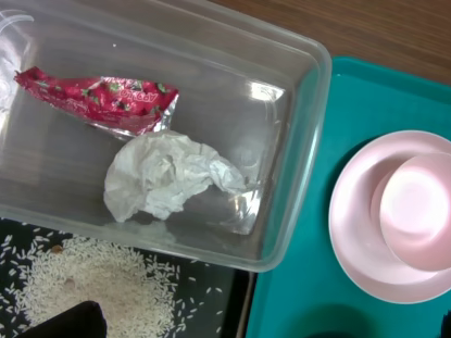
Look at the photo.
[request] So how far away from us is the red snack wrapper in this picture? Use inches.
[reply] ~12.8 inches
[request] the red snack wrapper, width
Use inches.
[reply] ~1.7 inches
